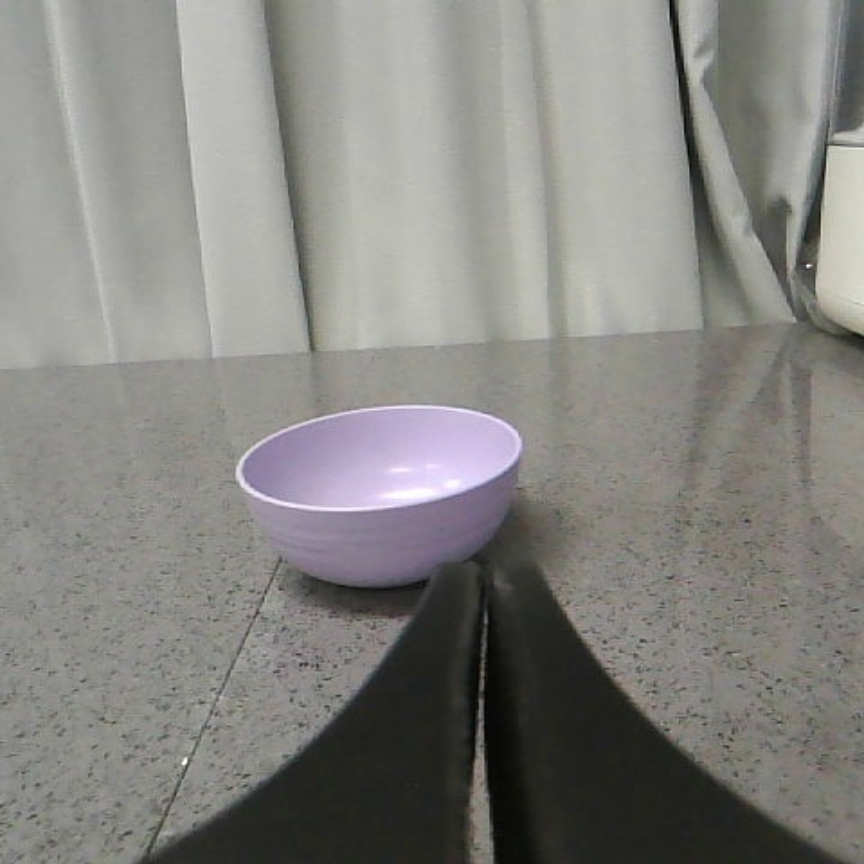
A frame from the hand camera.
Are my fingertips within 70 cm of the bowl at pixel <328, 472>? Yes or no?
yes
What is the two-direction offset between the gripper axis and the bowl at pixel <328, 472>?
8.0 cm to the left, 13.2 cm down
